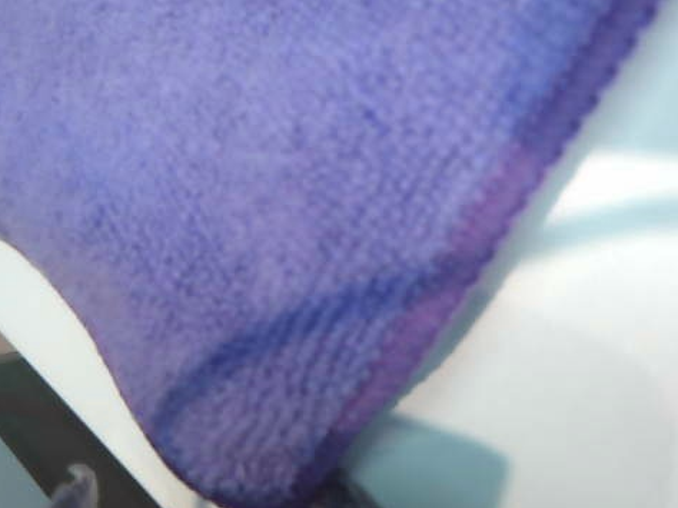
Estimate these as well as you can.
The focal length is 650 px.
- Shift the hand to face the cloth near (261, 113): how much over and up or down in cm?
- 0.6 cm right, 4.5 cm up
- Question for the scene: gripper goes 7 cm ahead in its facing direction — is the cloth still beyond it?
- no
